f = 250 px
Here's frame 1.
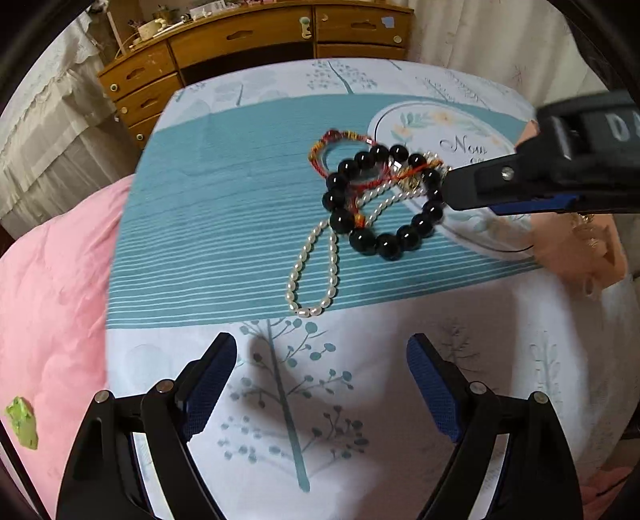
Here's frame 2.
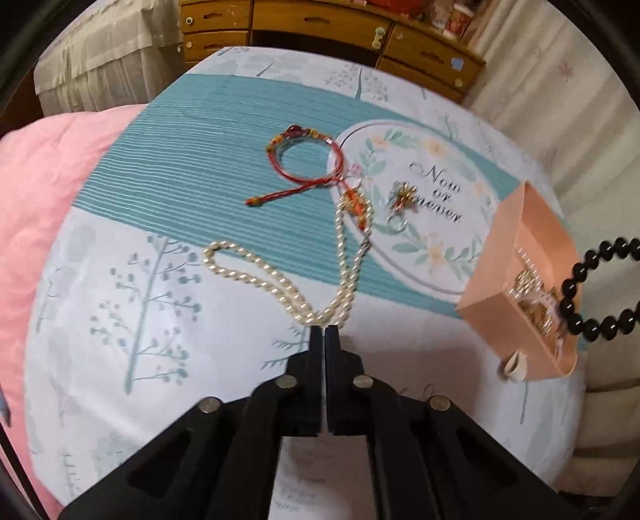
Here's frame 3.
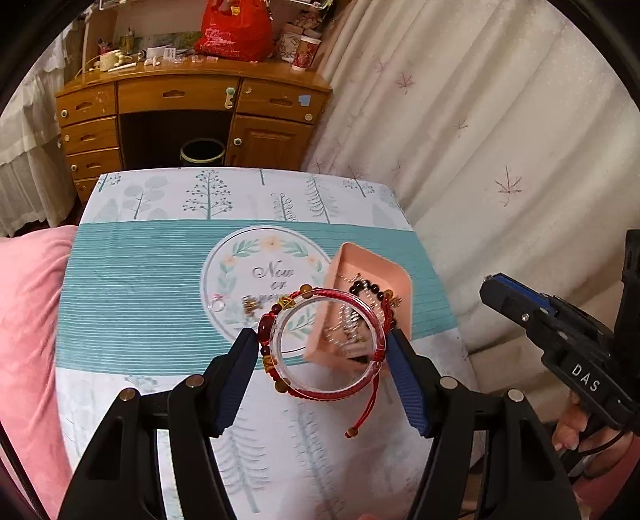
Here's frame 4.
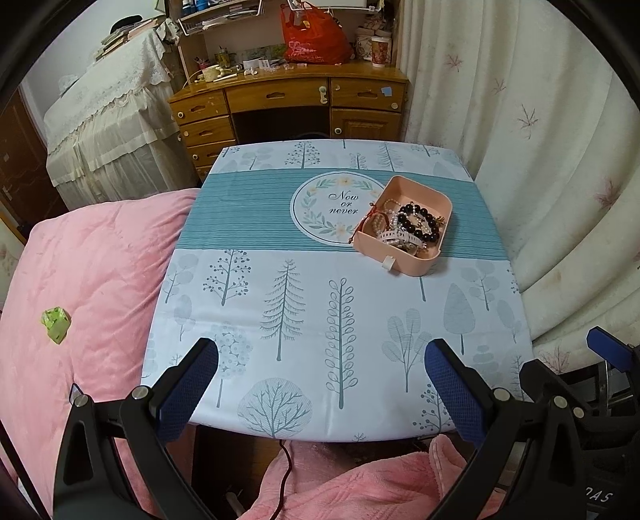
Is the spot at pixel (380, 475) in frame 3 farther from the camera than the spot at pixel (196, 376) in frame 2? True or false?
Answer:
true
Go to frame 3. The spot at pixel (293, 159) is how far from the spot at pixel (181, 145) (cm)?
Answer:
around 66.7cm
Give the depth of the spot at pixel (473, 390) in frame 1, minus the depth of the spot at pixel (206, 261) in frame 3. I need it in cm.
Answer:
-25.0cm
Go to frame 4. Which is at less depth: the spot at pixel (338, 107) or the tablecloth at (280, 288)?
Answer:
the tablecloth at (280, 288)
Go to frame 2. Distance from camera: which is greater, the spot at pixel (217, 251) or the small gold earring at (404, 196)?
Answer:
the small gold earring at (404, 196)
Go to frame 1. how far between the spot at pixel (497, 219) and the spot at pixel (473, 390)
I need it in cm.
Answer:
around 15.3cm
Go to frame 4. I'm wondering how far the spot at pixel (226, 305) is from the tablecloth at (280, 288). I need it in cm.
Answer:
around 9.2cm
